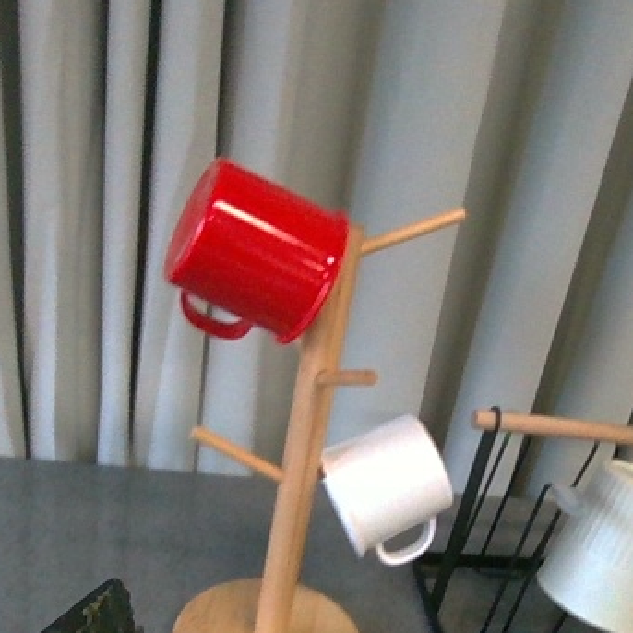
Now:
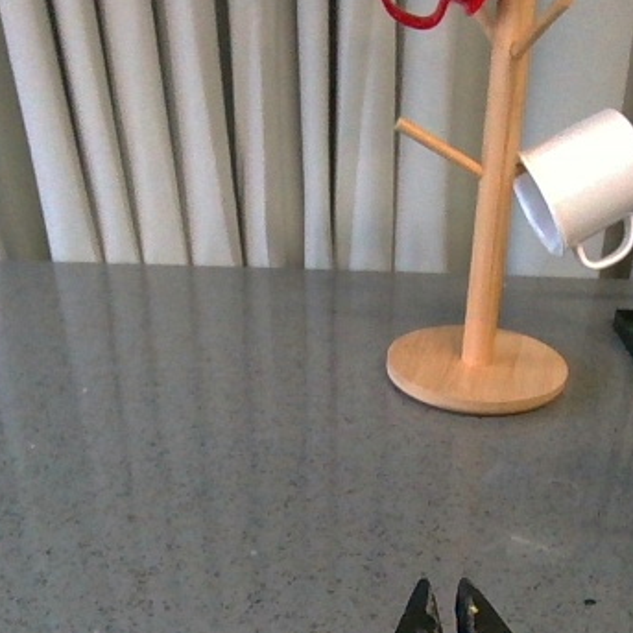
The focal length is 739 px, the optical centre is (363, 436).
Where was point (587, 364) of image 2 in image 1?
[383, 629]
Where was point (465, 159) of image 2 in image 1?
[265, 465]
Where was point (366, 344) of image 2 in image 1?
[154, 598]
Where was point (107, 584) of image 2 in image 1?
out of view
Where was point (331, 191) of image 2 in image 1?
[131, 393]
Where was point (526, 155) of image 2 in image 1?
[328, 464]
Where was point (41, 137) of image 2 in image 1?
out of view
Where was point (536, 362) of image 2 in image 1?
out of view
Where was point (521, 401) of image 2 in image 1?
out of view
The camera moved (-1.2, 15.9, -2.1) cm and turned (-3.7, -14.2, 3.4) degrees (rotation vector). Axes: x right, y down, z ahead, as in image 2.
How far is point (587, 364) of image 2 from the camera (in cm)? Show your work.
Match in image 1: (383, 629)
Lens distortion: small
Corrected for the turn = (383, 629) rotated by (3.7, 14.2, -3.4) degrees = (580, 578)
Parallax in y = 578 - 364 = 214 px
Pixels from centre = 578 - 436 = 142 px
Depth = (focal length * move down - pixels from centre * move ahead) / parallax = (739 * 15.9 - 142 * (-2.1)) / 214 = (11750.1 - (-298.2)) / 214 = 12048.3 / 214 = 56.3 cm
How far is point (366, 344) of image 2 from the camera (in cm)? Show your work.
Match in image 1: (154, 598)
Lens distortion: small
Corrected for the turn = (154, 598) rotated by (3.7, 14.2, -3.4) degrees = (352, 550)
Parallax in y = 550 - 344 = 206 px
Pixels from centre = 550 - 436 = 114 px
Depth = (focal length * move down - pixels from centre * move ahead) / parallax = (739 * 15.9 - 114 * (-2.1)) / 206 = (11750.1 - (-239.4)) / 206 = 11989.5 / 206 = 58.2 cm
